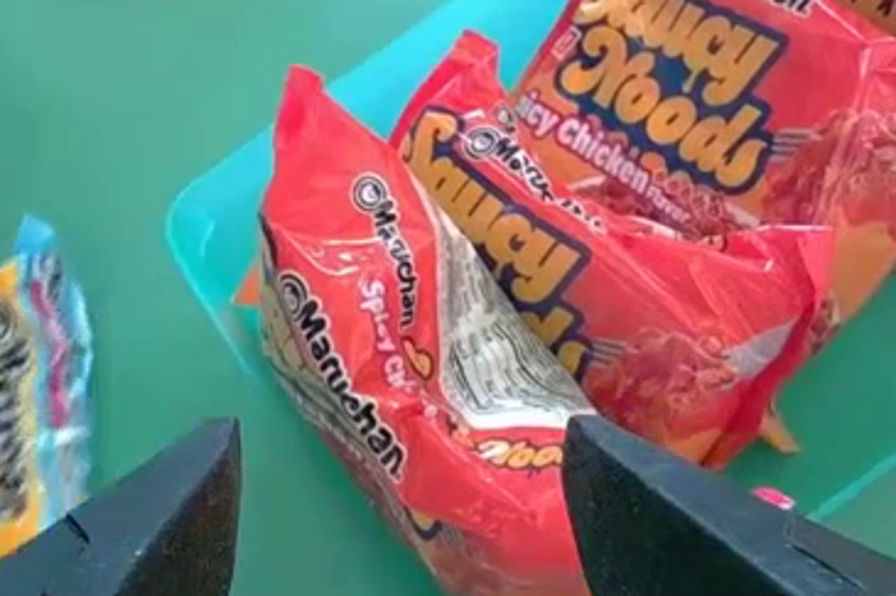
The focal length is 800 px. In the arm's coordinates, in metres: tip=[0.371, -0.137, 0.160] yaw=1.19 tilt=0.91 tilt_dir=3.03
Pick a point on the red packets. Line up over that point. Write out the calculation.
Red packets: at (551, 307)
Where the gripper would land: (499, 560)
Error right in the picture ≈ 0.015 m
Error up in the picture ≈ 0.072 m
Picture right, in the arm's axes = (cos(yaw), sin(yaw)) = (cos(1.19), sin(1.19)) = (0.372, 0.928)
Picture up, in the arm's axes = (-sin(yaw), cos(yaw)) = (-0.928, 0.372)
Move = error right × picture right + error up × picture up = 0.015 × (0.372, 0.928) + 0.072 × (-0.928, 0.372) = (-0.061, 0.041) m
New position = tip + move = (0.371, -0.137) + (-0.061, 0.041) = (0.310, -0.096) m
Distance to move = √((-0.061)² + 0.041²) = 0.073 m
Lined up before the move (within 0.02 m)? 0.073 ≥ 0.02, so no
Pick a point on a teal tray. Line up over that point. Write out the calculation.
Teal tray: at (209, 219)
Where the gripper would land: (499, 560)
Error right in the picture ≈ -0.088 m
Error up in the picture ≈ 0.122 m
Picture right, in the arm's axes = (cos(yaw), sin(yaw)) = (cos(1.19), sin(1.19)) = (0.372, 0.928)
Picture up, in the arm's axes = (-sin(yaw), cos(yaw)) = (-0.928, 0.372)
Move = error right × picture right + error up × picture up = -0.088 × (0.372, 0.928) + 0.122 × (-0.928, 0.372) = (-0.146, -0.036) m
New position = tip + move = (0.371, -0.137) + (-0.146, -0.036) = (0.225, -0.173) m
Distance to move = √((-0.146)² + (-0.036)²) = 0.150 m
Lined up before the move (within 0.02 m)? 0.150 ≥ 0.02, so no
